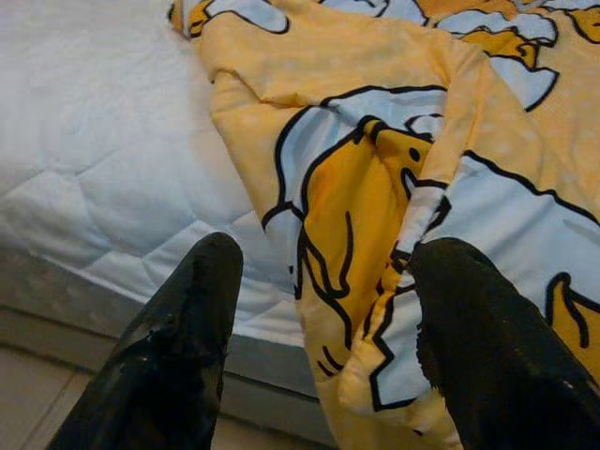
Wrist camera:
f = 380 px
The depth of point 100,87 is 47 cm.
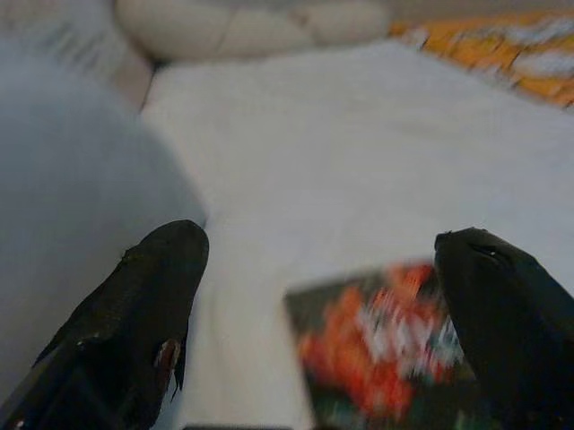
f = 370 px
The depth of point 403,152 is 53 cm.
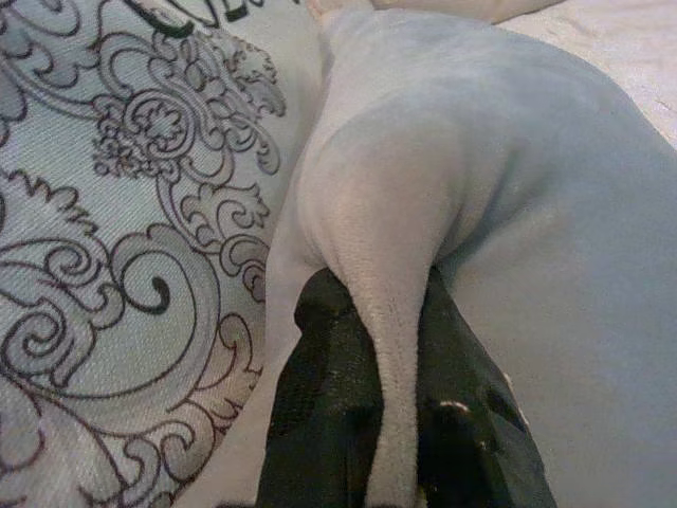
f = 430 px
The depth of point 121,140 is 16 cm.
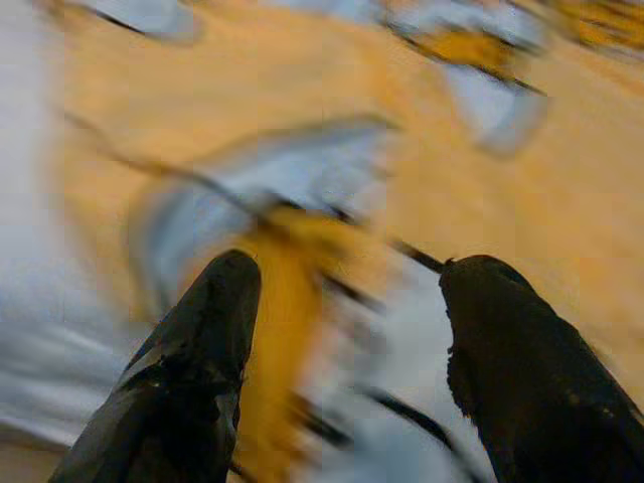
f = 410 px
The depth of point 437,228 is 23 cm.
